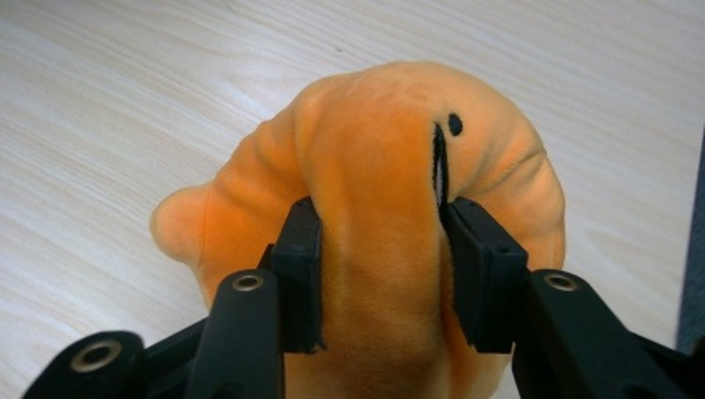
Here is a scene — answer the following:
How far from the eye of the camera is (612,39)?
27.6cm

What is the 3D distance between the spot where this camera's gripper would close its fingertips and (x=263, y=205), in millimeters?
39

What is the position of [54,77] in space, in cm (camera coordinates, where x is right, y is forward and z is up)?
(-18.7, 22.5, 7.6)

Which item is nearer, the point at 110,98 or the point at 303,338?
the point at 303,338

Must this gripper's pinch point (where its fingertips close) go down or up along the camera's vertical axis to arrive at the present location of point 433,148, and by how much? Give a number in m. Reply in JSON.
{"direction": "up", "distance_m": 0.019}

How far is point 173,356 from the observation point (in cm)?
6.3

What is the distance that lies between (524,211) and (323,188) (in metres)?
0.06

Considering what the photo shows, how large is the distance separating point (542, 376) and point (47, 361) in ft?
0.70

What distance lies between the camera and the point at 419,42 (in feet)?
0.85

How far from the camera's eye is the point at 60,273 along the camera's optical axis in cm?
18.6

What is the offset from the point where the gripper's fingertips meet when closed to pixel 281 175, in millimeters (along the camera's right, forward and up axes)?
(-31, 2, 14)

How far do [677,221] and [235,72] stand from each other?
29.7cm

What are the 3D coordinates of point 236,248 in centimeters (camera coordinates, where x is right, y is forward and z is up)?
(-3.9, 12.4, -1.7)

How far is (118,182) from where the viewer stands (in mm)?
205

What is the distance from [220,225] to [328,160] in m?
0.06

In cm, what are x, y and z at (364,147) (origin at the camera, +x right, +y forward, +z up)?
(0.3, 9.0, 1.3)

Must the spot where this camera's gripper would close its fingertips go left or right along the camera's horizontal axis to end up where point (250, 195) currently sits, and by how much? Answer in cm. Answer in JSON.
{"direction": "left", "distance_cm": 4.3}

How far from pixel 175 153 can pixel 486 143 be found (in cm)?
18.2

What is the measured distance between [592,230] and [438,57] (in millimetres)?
151

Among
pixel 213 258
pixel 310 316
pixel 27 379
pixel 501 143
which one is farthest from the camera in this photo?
pixel 27 379

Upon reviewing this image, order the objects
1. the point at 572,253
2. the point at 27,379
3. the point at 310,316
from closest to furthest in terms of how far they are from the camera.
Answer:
the point at 310,316, the point at 27,379, the point at 572,253

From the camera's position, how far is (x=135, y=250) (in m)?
0.19

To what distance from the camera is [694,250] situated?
0.22 metres

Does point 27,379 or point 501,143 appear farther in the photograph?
point 27,379

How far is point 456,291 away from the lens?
3.42 inches

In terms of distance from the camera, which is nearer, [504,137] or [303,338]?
[303,338]

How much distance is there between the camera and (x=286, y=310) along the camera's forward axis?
2.91 inches
